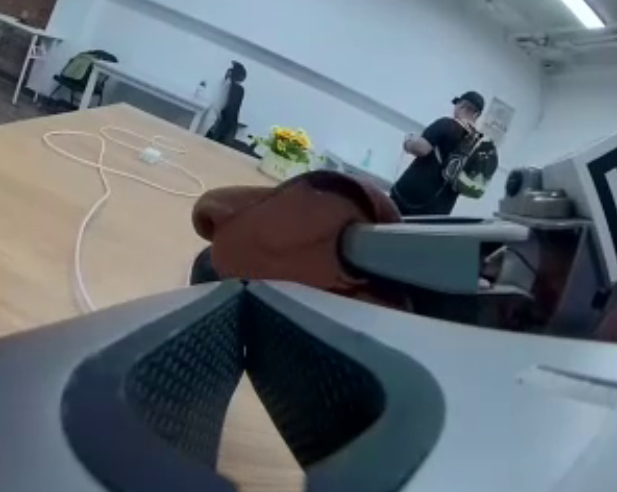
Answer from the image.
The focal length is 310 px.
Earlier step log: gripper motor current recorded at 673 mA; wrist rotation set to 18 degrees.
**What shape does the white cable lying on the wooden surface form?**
The white cable forms loose, curving loops.

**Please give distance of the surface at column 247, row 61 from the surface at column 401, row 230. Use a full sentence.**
The distance of the surface at column 247, row 61 from the surface at column 401, row 230 is about 3.18 metres.

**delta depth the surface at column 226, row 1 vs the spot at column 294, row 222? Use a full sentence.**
The extra depth of the surface at column 226, row 1 over the spot at column 294, row 222 is 2.14 metres.

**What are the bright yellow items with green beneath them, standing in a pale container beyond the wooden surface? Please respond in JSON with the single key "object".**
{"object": "flowers"}

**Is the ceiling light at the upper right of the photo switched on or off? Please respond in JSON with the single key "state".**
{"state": "on"}

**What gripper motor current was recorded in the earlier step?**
673 mA

